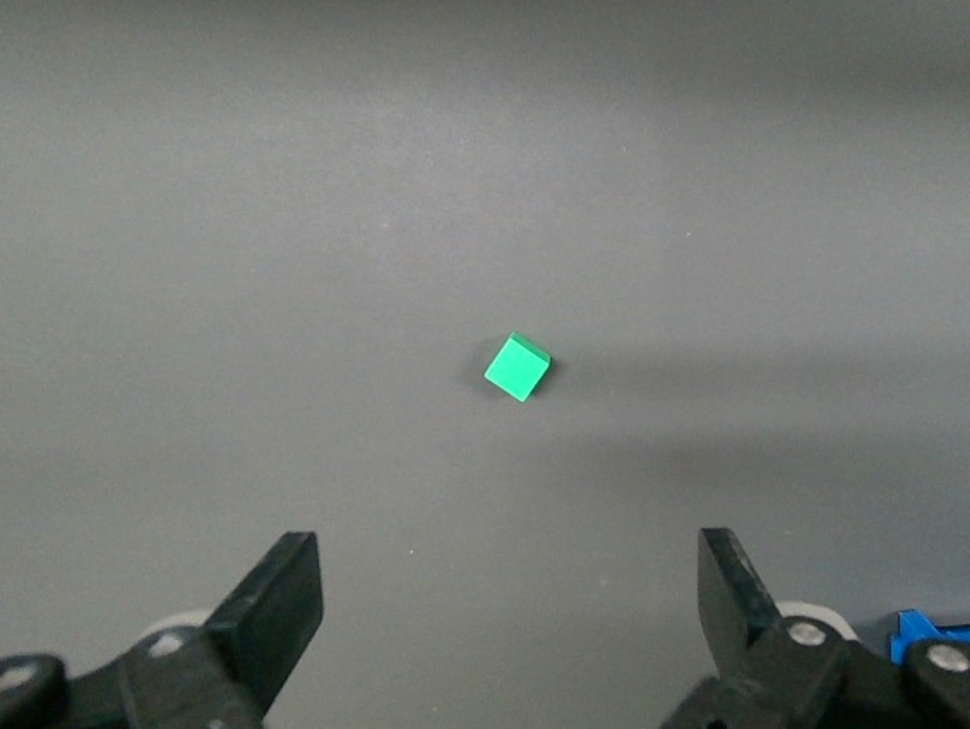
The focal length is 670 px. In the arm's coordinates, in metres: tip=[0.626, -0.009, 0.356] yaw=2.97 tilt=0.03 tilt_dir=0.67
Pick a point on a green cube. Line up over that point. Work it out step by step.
Green cube: at (520, 364)
Spot straight below the gripper: (549, 357)
Offset right in the image ≈ -0.022 m
Offset up in the image ≈ -0.004 m
Image right, in the arm's axes = (cos(yaw), sin(yaw)) = (cos(2.97), sin(2.97)) = (-0.985, 0.171)
Image up, in the arm's axes = (-sin(yaw), cos(yaw)) = (-0.171, -0.985)
Move = offset right * image right + offset up * image up = -0.022 * (-0.985, 0.171) + (-0.004) * (-0.171, -0.985) = (0.022, 0.000) m
Goal = tip + move = (0.626, -0.009) + (0.022, 0.000) = (0.648, -0.009) m
Length of the move = sqrt(0.022^2 + 0.000^2) = 0.022 m
Lined up to begin with (within 0.02 m)? 0.022 >= 0.02, so no
